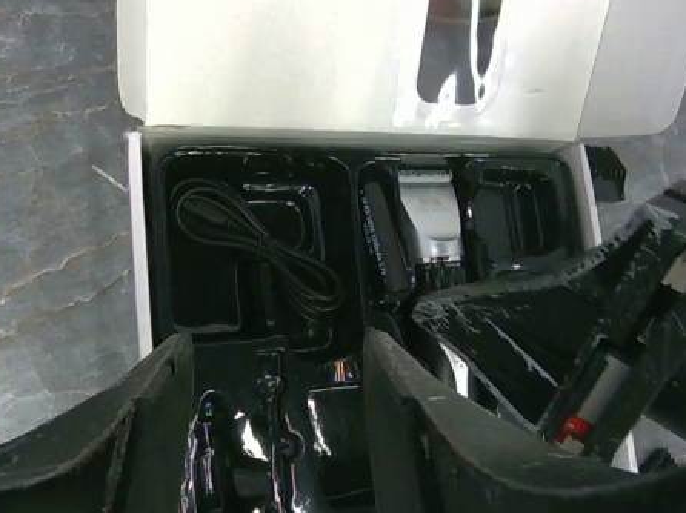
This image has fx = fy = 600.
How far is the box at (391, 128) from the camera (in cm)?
31.4
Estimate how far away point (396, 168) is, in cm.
33.4
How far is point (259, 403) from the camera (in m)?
0.29
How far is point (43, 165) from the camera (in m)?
0.33
